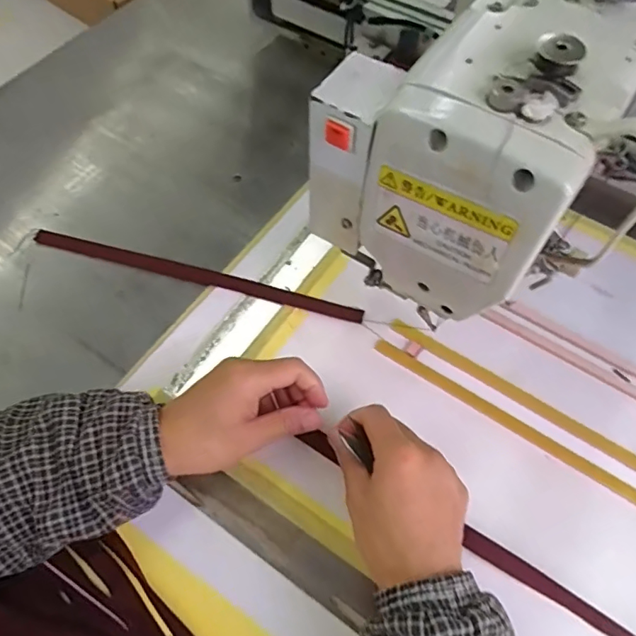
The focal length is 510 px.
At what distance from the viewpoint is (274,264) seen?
525 millimetres

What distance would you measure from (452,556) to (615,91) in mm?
291

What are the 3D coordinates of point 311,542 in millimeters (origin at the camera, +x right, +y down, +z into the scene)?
(-5, 177, 401)

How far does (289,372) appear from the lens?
397 mm

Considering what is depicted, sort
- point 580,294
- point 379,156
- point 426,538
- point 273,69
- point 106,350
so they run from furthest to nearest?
point 273,69
point 580,294
point 106,350
point 426,538
point 379,156

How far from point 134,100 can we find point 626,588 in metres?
0.726

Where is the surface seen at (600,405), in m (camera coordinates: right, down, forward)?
(0.255, 0.079, 0.459)

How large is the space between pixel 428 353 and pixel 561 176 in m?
0.253

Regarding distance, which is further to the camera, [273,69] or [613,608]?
[273,69]

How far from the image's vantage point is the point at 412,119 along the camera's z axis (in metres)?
0.264

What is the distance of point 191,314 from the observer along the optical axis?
0.496 meters

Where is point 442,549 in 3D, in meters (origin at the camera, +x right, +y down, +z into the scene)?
(0.079, 0.148, 0.324)

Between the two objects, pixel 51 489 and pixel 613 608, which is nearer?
pixel 51 489

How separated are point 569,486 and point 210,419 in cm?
30.0

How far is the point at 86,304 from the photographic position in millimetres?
512

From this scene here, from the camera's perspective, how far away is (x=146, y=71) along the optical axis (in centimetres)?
67.2

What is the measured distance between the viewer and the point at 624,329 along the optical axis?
54.0 cm

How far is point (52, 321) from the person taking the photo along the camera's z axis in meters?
0.509

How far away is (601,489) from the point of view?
1.377 feet

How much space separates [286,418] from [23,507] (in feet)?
0.632

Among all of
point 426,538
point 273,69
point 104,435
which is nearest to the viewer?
point 426,538

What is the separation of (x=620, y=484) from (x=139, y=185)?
1.863 feet
